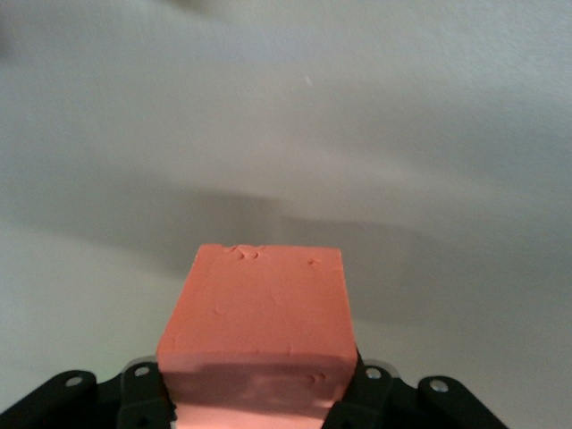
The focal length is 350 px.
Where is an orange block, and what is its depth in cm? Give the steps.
Position in the image: (256, 352)
Edges: (163, 336), (353, 336)
Apparent size = 353 − 163 = 190 px
True size ≈ 6.0 cm
Depth = focal length × true size ÷ apparent size = 350 × 6.0 ÷ 190 = 11.1 cm
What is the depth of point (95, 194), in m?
0.22
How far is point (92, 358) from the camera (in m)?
0.30
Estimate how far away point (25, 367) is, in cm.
31.1
